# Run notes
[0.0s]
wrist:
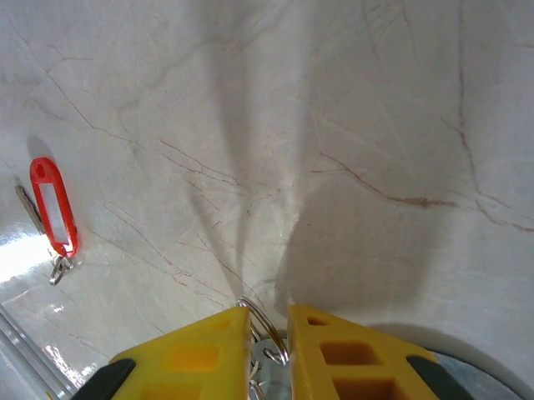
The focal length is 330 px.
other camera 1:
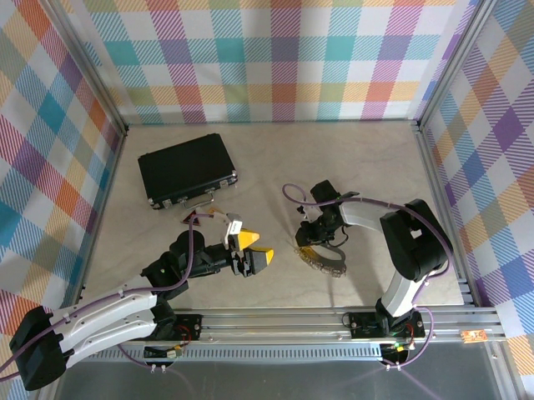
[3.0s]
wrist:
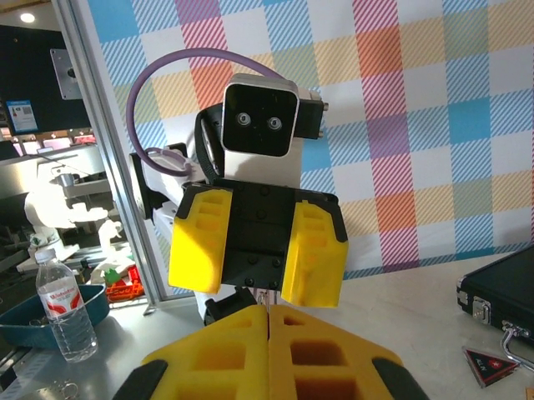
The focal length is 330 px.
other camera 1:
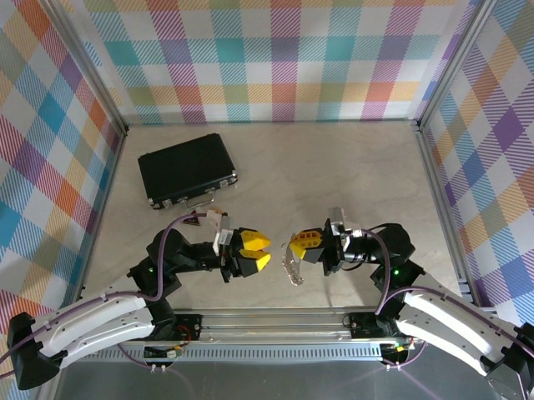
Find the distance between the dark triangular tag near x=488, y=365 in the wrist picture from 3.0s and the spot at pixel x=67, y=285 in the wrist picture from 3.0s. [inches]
27.5
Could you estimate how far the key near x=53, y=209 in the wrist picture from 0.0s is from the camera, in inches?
6.0
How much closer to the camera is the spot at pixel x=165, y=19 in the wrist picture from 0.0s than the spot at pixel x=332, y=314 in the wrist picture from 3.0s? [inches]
21.4
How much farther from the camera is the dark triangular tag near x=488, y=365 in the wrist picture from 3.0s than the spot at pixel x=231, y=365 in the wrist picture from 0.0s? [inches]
14.8
